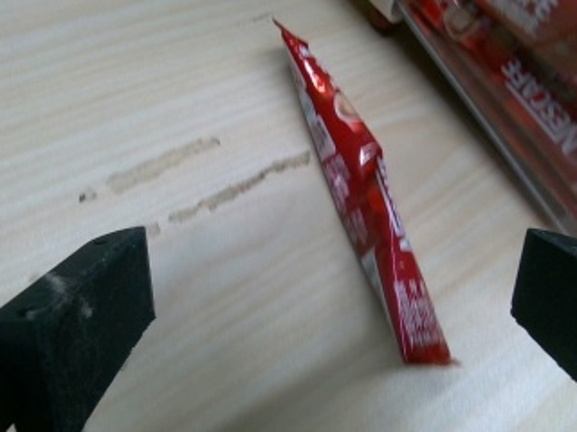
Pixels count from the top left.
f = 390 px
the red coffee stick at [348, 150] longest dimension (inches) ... 4.7
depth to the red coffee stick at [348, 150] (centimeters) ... 14.6
